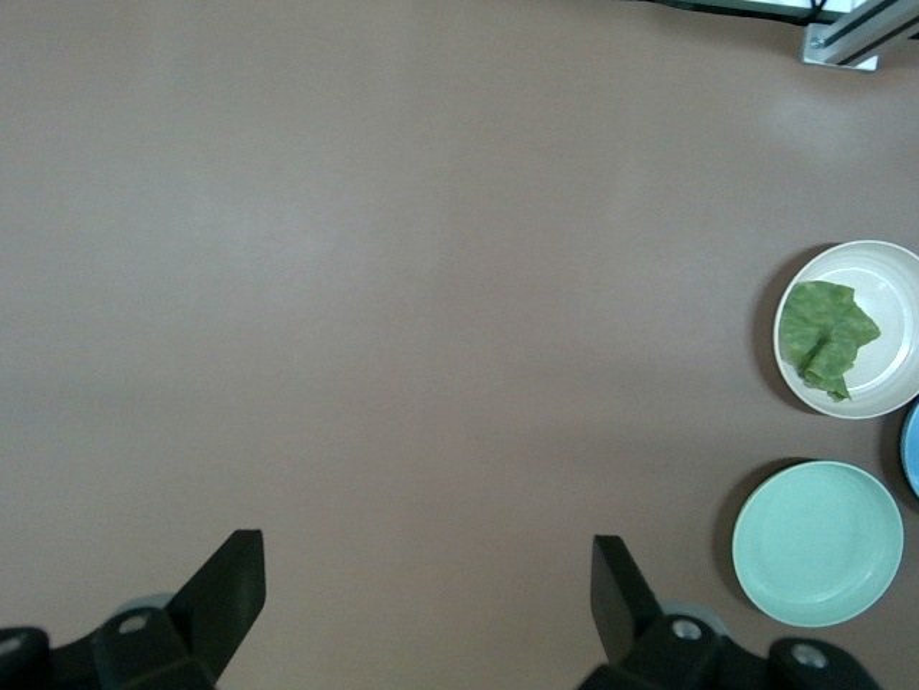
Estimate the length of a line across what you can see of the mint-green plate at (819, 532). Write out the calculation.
Real span ~ 19.5 cm
Opposite edges: (817, 462), (817, 626)
Span in the image = 626 - 462 = 164 px
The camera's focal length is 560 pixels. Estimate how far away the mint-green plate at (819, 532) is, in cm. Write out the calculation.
Distance from the camera = focal length * real span / span in the image = 560 * 19.5 / 164 = 66.6 cm
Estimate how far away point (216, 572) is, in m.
0.125
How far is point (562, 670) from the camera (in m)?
0.663
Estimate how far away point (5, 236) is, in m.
0.598
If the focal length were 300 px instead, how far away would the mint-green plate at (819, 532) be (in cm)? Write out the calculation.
Distance from the camera = focal length * real span / span in the image = 300 * 19.5 / 164 = 35.7 cm
